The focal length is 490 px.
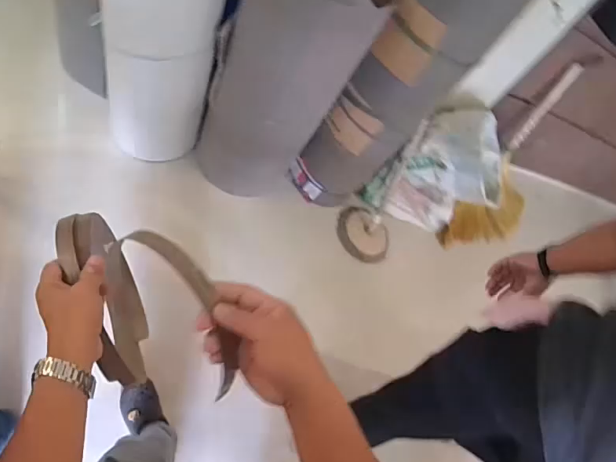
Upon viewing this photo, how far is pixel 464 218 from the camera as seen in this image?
1.97 m

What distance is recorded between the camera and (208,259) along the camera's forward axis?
142.6 cm

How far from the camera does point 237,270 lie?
142.0cm

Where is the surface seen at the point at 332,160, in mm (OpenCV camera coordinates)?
(84, -219, 1504)

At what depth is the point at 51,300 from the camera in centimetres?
42.7

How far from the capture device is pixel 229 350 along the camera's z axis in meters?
0.45

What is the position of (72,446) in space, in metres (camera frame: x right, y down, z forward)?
(-0.204, 0.194, 0.364)

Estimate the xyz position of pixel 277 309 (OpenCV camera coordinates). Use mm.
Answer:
(-29, 73, 449)

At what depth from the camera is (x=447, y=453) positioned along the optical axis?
1625 mm

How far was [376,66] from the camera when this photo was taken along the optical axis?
3.606 feet

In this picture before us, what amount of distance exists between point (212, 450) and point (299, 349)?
94.1cm

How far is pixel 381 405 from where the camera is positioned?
3.310 ft

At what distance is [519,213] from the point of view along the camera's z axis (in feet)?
6.37
